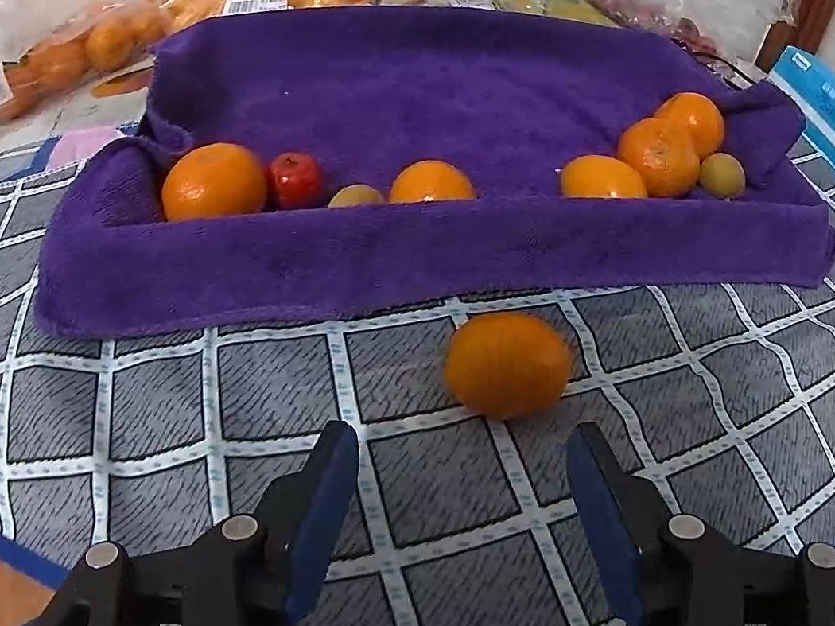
Q1. Project the centers of the loose orange seen at (507, 364) and the small green-yellow fruit seen at (722, 174) onto the image's horizontal axis. Which end of the resulting interval, right or left, comes from the small green-yellow fruit seen at (722, 174)?
(a) left
(b) right
A1. (b)

Q2. Would the test x > width / 2 evaluate to true for the small green-yellow fruit seen at (722, 174)?
(a) no
(b) yes
A2. (b)

Q3. Suppose a radar at the camera lens pinged once. Would the echo off the small green-yellow fruit seen at (722, 174) arrive before the echo off the loose orange seen at (507, 364)?
(a) no
(b) yes
A3. (a)

Q4. Suppose a detector swapped the horizontal pixel positions of the small red fruit seen at (296, 179) and the loose orange seen at (507, 364), with x growing rightward. Would the x-value it gives the small red fruit seen at (296, 179) be too large or too small?
(a) too large
(b) too small
A4. (a)

Q5. If the small green-yellow fruit seen at (722, 174) were picked up and set down right beside the loose orange seen at (507, 364), would it have moved mostly away from the camera or toward the camera?
(a) toward the camera
(b) away from the camera
A5. (a)

